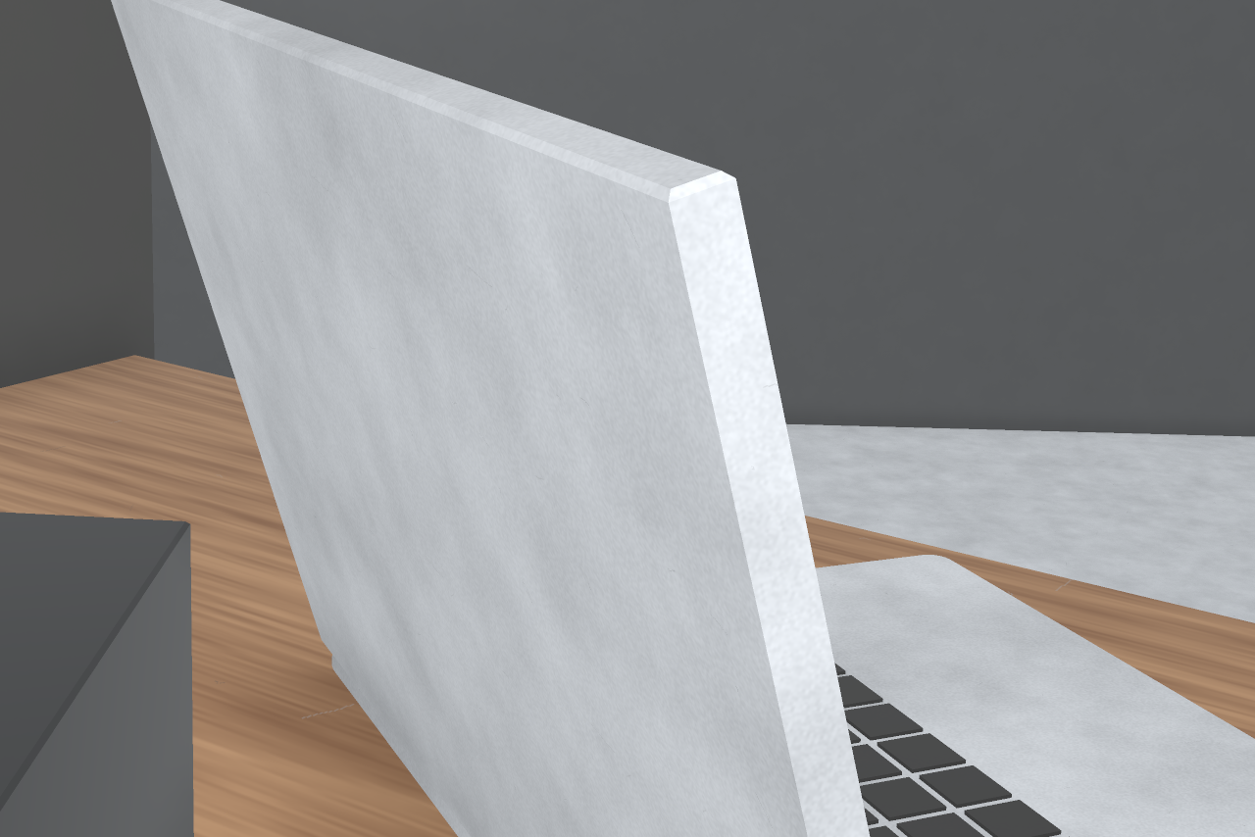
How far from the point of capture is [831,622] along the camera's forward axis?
21.72 inches

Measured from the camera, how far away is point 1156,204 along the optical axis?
313.0 centimetres

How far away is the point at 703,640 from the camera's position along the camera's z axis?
0.753 feet

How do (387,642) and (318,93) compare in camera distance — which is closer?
(318,93)

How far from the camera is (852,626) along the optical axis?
550 mm

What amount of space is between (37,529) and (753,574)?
22.5cm

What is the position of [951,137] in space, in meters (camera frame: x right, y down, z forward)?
(0.532, -0.461, 3.066)

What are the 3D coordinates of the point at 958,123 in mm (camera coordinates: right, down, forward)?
(542, -484, 3060)

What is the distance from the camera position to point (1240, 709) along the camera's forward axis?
1.763 ft

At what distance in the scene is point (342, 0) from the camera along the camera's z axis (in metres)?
2.917

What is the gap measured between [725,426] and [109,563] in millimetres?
206

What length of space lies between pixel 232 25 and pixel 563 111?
8.799ft

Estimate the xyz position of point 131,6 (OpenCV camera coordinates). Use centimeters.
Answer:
(-11.5, -9.6, 43.4)

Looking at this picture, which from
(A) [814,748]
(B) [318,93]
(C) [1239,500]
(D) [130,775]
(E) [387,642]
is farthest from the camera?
(C) [1239,500]

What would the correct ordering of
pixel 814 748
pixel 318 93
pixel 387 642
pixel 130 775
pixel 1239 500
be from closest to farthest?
1. pixel 814 748
2. pixel 318 93
3. pixel 130 775
4. pixel 387 642
5. pixel 1239 500

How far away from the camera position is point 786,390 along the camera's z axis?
3164 millimetres

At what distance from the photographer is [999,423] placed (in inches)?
126.60

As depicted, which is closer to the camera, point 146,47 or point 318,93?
point 318,93

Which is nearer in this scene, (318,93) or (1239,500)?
(318,93)

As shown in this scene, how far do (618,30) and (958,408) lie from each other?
2.843 feet

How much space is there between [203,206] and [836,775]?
273mm

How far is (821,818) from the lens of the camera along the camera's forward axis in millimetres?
221

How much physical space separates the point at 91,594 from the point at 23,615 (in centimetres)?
1.5
